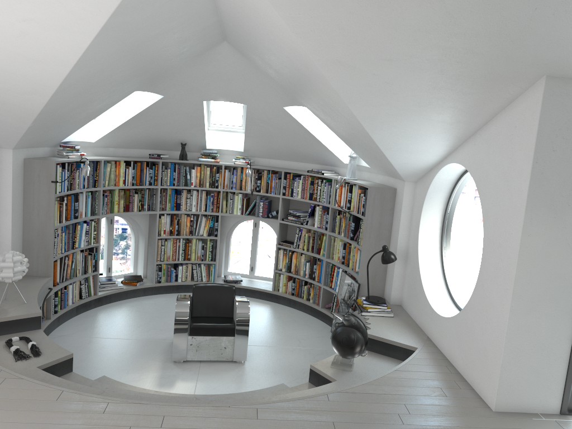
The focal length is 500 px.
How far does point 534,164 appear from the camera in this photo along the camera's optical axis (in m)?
3.44

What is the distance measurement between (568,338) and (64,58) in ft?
13.6

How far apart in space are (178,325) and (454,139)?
11.2 feet

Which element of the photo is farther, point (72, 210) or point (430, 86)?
point (72, 210)

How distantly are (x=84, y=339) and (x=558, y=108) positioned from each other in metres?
5.38

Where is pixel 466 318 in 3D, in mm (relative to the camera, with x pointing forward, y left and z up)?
(4233, -1540, -1013)

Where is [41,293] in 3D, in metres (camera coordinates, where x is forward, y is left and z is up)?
(5.46, 2.69, -1.03)

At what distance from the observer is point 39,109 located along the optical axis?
4.30m

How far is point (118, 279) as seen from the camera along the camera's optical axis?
7.53 meters

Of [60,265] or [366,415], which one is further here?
[60,265]

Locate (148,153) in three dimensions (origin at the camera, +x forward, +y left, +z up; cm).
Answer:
(744, 206, 69)

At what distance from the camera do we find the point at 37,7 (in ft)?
9.58

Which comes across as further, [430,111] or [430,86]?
[430,111]

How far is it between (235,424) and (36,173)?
3887 millimetres

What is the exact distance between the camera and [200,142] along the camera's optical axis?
24.5ft

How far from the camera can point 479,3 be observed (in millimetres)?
2695

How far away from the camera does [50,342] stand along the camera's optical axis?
179 inches

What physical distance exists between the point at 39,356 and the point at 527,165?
4.21 meters

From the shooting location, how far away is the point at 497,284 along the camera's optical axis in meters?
3.77

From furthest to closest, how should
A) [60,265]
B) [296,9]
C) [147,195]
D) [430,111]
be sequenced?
1. [147,195]
2. [60,265]
3. [430,111]
4. [296,9]

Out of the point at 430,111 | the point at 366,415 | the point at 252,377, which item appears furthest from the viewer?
the point at 252,377

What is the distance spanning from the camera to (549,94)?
3379 millimetres

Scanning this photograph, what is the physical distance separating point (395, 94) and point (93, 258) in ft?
15.6
